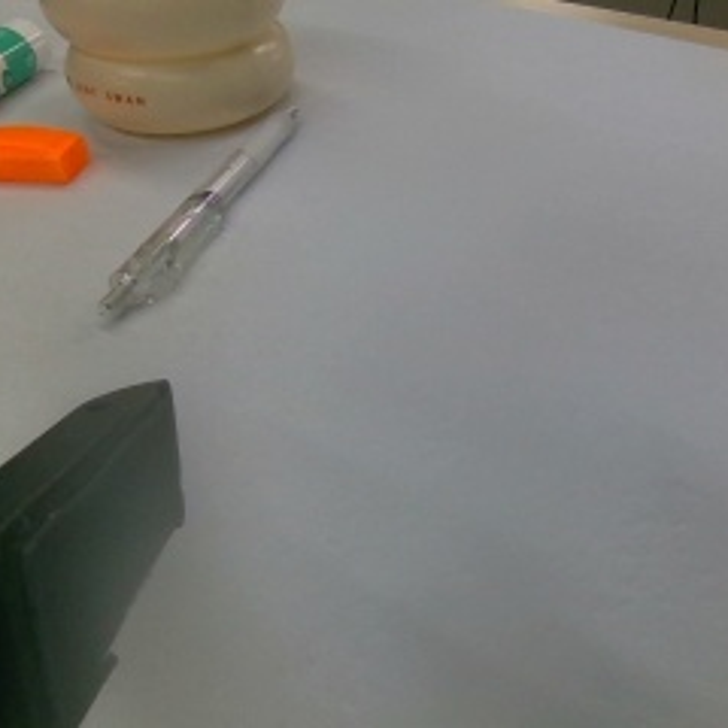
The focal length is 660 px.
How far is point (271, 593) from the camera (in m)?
0.136
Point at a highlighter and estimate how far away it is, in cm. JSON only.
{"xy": [1, 153], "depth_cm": 25.6}
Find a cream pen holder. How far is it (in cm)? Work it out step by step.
Position in the image: (180, 65)
Edge pixels: (68, 66), (292, 66)
Apparent span = 292 − 68 = 224 px
True span ≈ 9.3 cm
Depth = focal length × true span / apparent span = 660 × 9.3 / 224 = 27.4 cm
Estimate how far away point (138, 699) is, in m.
0.121
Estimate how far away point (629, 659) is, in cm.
12.5
